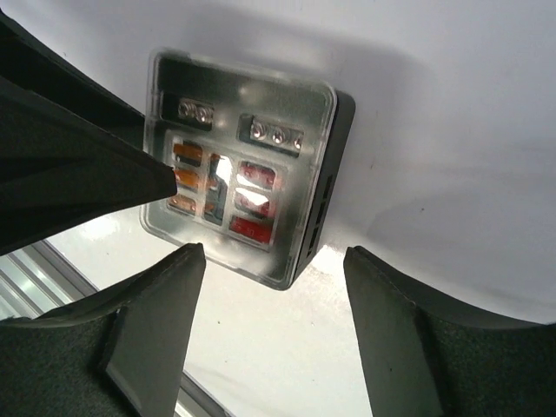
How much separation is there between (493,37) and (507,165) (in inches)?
2.10

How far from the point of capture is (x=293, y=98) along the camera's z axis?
12.5cm

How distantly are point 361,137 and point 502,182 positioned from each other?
0.214ft

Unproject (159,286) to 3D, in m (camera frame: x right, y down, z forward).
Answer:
(-0.035, 0.022, 0.101)

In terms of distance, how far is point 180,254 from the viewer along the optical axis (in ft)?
0.43

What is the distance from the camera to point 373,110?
164 mm

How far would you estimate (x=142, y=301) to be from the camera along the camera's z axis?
0.297ft

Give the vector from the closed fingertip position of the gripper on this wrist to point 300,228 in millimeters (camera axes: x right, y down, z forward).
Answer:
(14, -12, -13)

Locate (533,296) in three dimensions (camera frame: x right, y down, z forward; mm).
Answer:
(119, 39, 160)

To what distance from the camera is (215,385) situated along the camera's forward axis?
250 millimetres

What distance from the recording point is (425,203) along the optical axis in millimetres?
167

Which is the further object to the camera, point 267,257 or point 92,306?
point 267,257

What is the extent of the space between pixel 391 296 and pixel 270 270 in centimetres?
6.5

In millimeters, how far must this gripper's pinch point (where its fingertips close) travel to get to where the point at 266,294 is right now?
74

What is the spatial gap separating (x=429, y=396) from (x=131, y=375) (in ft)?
0.22

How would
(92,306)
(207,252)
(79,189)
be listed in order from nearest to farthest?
1. (92,306)
2. (79,189)
3. (207,252)

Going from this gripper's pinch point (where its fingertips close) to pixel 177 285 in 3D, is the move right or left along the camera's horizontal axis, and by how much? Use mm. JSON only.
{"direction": "left", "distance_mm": 29}

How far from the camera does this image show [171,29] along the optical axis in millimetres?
192

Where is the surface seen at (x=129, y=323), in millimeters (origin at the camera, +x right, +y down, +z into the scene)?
(-36, 27, 83)

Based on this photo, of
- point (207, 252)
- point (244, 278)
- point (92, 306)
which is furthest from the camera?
point (244, 278)

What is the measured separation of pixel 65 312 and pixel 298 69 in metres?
0.14

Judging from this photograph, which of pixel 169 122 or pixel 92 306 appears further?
pixel 169 122

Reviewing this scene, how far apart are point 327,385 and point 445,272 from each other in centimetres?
10.4

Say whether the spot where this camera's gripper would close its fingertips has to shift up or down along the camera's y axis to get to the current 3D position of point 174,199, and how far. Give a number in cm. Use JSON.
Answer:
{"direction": "up", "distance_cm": 2.4}

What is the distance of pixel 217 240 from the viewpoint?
0.15 meters

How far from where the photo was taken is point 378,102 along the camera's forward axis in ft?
0.53

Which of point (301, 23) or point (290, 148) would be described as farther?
point (301, 23)
